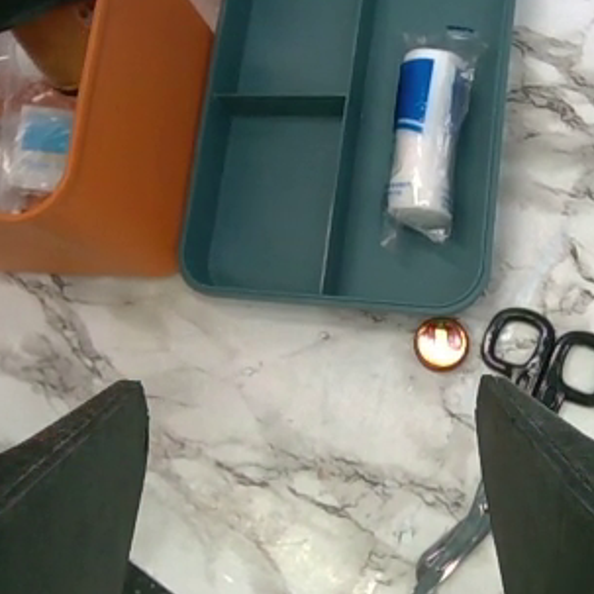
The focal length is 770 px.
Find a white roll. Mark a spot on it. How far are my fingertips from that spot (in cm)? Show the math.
Where the fingertips would meet: at (309, 398), depth ≈ 14.9 cm
White roll: at (434, 75), depth ≈ 37.1 cm
Ahead = object depth - fingertip depth = 37.1 - 14.9 = 22.2 cm
Right of the fingertips ≈ 5.1 cm
Down from the fingertips ≈ -12.6 cm
Straight-line distance = √(ahead² + right² + down²) = √(22.2² + 5.1² + (-12.6)²) = 26.0 cm
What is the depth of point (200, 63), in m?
0.41
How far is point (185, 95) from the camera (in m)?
0.39
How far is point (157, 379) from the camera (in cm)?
41.0
